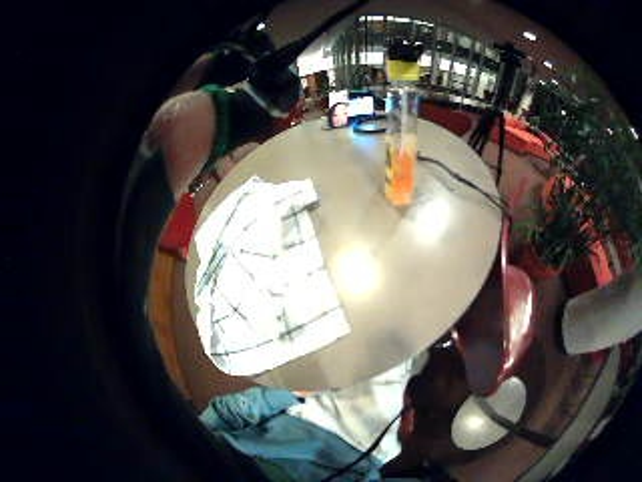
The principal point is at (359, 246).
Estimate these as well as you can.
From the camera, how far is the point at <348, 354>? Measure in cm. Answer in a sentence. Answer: I'd say 14.8 cm.
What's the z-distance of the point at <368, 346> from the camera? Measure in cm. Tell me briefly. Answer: Roughly 15.0 cm from the viewpoint.
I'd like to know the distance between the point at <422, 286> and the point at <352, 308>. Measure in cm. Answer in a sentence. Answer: They're about 9.0 cm apart.
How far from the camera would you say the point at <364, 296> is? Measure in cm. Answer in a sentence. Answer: The point at <364, 296> sits about 18.0 cm away.
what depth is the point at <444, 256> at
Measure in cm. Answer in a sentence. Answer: Its depth is about 19.1 cm.
